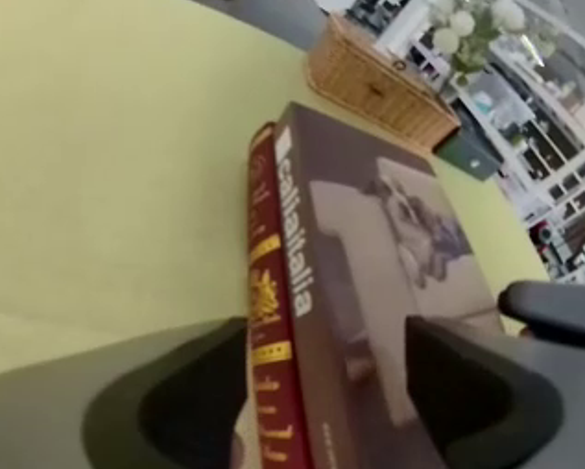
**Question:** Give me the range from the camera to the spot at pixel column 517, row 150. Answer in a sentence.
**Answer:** The camera is separated from the spot at pixel column 517, row 150 by 160.7 cm.

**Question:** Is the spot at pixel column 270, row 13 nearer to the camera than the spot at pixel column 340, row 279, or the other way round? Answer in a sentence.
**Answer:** Between the spot at pixel column 340, row 279 and the spot at pixel column 270, row 13, the lens is nearest to the spot at pixel column 340, row 279.

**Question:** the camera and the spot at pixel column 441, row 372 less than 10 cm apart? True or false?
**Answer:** true

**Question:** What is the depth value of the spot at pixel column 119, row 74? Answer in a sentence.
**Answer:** The spot at pixel column 119, row 74 sits 22.0 cm from the camera.

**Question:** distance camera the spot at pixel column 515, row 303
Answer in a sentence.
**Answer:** From the lens, the spot at pixel column 515, row 303 is about 16.1 cm away.

